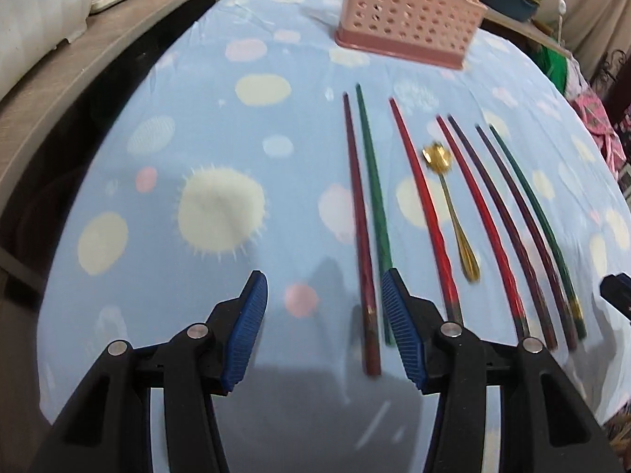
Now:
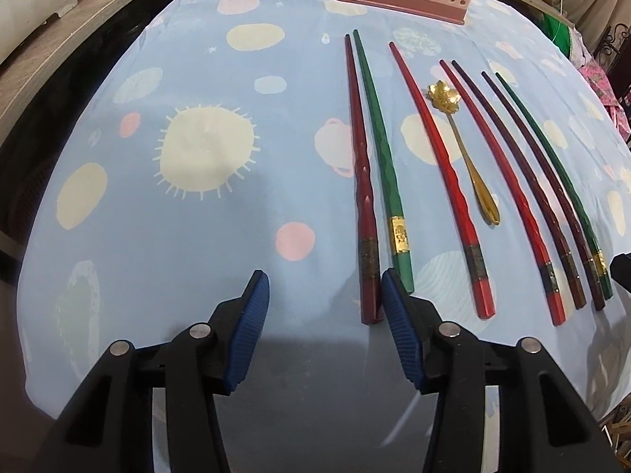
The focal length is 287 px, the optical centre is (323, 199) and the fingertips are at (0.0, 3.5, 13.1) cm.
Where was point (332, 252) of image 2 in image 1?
[333, 313]
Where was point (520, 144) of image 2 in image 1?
[506, 200]
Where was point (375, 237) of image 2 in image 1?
[370, 299]
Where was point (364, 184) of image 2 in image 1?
[363, 251]
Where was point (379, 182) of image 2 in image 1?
[375, 249]
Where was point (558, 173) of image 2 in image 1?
[542, 226]
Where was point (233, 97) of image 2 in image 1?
[243, 158]
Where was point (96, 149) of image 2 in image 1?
[115, 198]
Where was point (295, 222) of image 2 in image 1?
[301, 285]
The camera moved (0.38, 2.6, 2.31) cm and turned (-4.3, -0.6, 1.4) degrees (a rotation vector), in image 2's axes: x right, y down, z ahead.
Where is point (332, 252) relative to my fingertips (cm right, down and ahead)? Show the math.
Match in image 1: (333, 313)
Lens distortion: too large to triangulate
Depth ~ 13.5 cm
Right of the camera = (x - centre x) * depth / focal length = (332 - 323) * 13.5 / 287 = 0.4 cm
Down from the camera = (y - centre y) * depth / focal length = (252 - 199) * 13.5 / 287 = 2.5 cm
Offset = (right, down, depth) - fingertips = (0.4, 2.5, 13.5) - (0.0, 3.5, 13.1) = (0.4, -1.0, 0.4) cm
Between the fingers? maybe
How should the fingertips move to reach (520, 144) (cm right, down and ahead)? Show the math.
Match in image 1: (506, 200)
Lens distortion: too large to triangulate
Depth ~ 19.0 cm
Right of the camera ~ 16.0 cm
Down from the camera ~ -4.5 cm
Offset = (right, down, depth) - fingertips = (16.0, -4.5, 19.0) - (0.0, 3.5, 13.1) = (16.0, -8.0, 5.9) cm
Between the fingers? no
